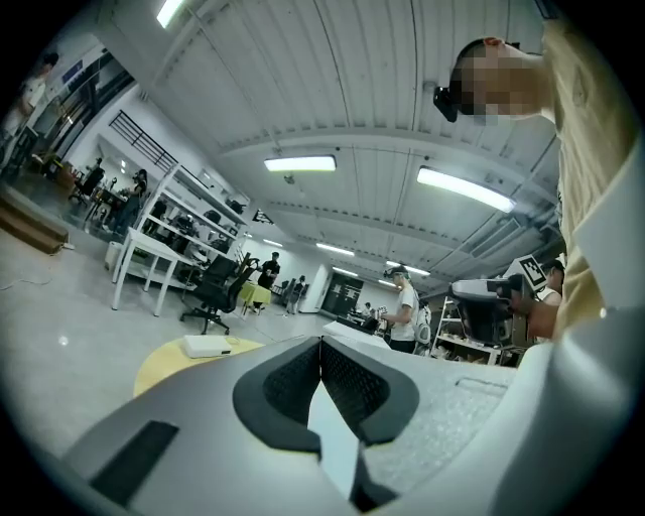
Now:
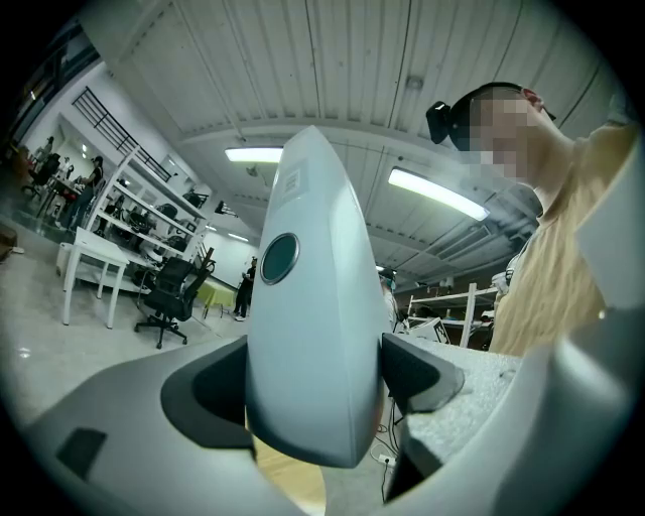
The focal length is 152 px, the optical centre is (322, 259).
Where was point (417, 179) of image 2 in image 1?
[444, 177]
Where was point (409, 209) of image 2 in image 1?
[439, 206]
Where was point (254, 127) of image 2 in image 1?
[290, 139]
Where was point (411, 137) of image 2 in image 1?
[434, 137]
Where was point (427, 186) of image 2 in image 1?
[455, 183]
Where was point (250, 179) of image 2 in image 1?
[287, 187]
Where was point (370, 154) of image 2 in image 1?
[398, 156]
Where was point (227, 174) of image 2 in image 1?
[265, 183]
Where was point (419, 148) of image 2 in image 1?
[443, 147]
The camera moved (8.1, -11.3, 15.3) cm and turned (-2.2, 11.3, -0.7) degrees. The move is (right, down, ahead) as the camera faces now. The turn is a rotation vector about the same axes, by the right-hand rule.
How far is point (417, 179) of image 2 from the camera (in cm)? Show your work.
Match in image 1: (444, 177)
Lens distortion: too large to triangulate
Depth ≈ 137.0 cm
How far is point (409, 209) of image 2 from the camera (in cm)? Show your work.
Match in image 1: (439, 206)
Lens distortion: too large to triangulate
Depth ≈ 229.2 cm
